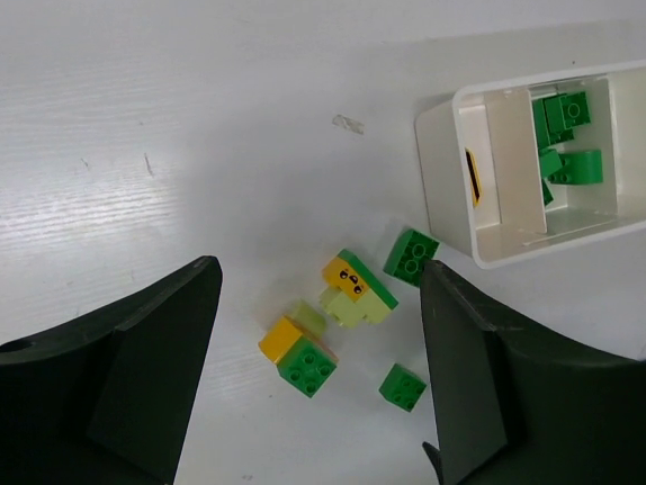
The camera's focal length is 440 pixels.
Which direction in the camera image, right or left, would you advise sending the gripper so it ends up nearer the dark green lego at [402, 388]?
Answer:
right
If this image is rotated 90 degrees clockwise, would the dark green lego at [402, 388] end up below or above the gripper?
Answer:
below
